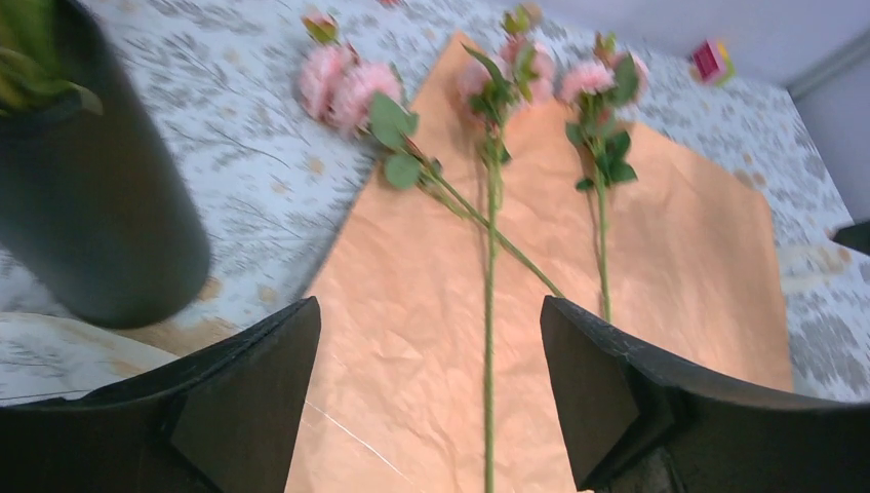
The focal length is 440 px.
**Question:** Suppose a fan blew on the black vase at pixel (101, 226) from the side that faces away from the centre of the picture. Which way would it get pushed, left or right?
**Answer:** Right

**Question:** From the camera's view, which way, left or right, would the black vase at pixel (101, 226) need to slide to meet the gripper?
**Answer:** Right

